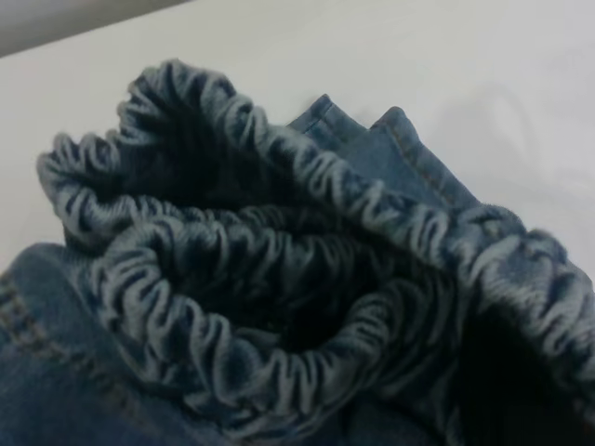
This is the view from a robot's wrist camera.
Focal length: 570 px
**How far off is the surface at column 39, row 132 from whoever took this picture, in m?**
Maybe 0.292m.

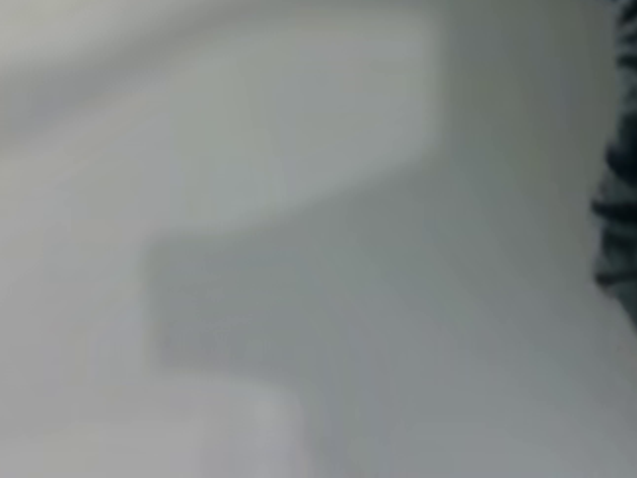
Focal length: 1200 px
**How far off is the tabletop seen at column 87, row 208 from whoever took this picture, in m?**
Maybe 0.182m.

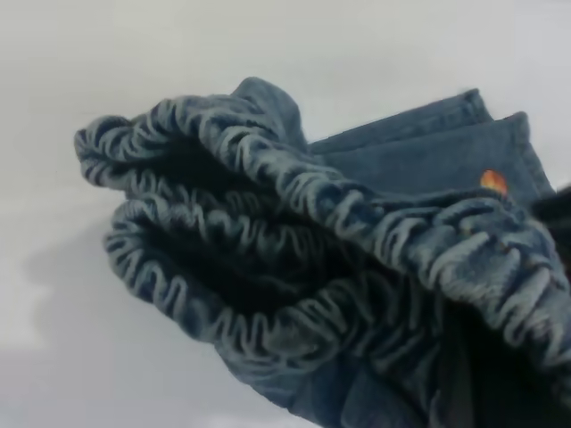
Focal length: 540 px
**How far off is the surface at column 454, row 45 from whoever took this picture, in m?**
Maybe 0.506m.

